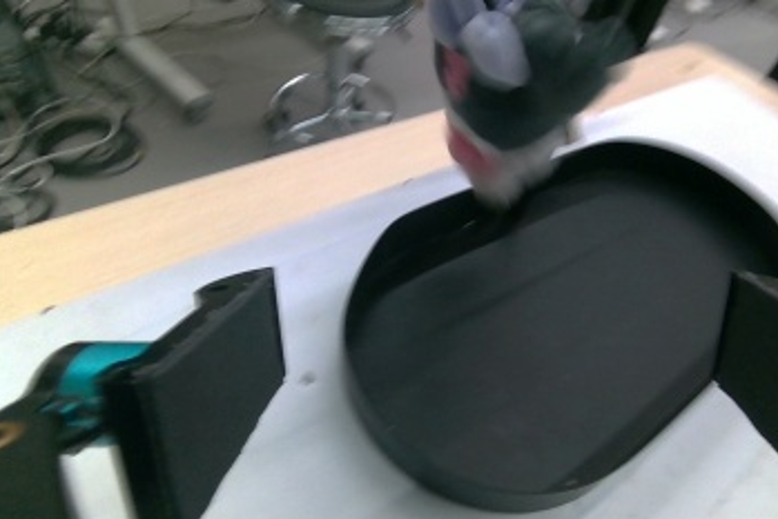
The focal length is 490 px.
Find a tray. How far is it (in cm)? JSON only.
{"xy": [513, 377], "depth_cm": 23.1}
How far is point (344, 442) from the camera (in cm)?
19.8
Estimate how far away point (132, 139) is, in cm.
118.4
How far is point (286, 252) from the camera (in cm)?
25.6
